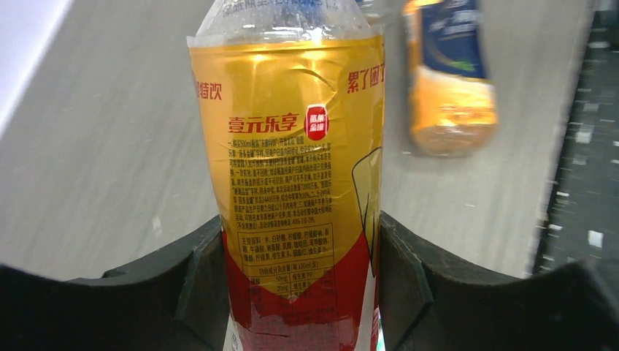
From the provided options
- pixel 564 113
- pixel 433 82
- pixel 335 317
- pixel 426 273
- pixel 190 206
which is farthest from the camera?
pixel 190 206

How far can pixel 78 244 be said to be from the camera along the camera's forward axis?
15.36 inches

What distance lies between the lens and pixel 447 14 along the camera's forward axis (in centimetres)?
29.5

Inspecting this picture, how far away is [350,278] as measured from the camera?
10.6 centimetres

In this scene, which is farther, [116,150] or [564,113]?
[116,150]

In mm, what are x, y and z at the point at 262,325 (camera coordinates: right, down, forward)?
(-16, 51, 107)

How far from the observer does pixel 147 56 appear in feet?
1.439

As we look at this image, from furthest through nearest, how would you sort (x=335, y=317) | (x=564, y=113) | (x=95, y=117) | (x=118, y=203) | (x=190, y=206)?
(x=95, y=117) > (x=118, y=203) > (x=190, y=206) > (x=564, y=113) > (x=335, y=317)

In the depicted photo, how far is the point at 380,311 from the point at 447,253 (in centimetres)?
4.4

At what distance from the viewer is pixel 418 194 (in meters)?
0.308

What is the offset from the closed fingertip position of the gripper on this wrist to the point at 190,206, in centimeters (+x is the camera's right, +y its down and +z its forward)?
(-13.5, 1.7, 21.6)

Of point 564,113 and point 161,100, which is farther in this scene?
point 161,100

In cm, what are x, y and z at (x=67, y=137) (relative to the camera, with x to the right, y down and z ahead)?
(-34.0, -5.4, 43.8)

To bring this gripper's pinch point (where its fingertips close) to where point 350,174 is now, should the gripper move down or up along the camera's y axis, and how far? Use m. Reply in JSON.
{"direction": "up", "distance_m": 0.019}

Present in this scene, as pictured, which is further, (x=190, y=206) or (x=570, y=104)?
(x=190, y=206)

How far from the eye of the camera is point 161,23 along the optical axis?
44.8 centimetres

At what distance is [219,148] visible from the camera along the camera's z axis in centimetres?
9.0

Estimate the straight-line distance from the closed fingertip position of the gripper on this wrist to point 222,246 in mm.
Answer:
47

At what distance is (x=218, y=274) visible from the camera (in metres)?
0.110

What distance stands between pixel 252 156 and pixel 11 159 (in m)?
0.556

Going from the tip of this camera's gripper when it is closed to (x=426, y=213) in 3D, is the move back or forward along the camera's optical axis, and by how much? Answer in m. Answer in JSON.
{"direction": "forward", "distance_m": 0.153}

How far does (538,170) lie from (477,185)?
0.181 ft

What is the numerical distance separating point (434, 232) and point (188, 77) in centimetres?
35.1

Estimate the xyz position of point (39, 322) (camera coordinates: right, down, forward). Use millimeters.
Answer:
(-36, 20, 42)

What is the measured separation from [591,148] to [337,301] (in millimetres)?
307

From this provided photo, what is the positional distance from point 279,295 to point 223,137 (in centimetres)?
5.3

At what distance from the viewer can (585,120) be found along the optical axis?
28.8cm
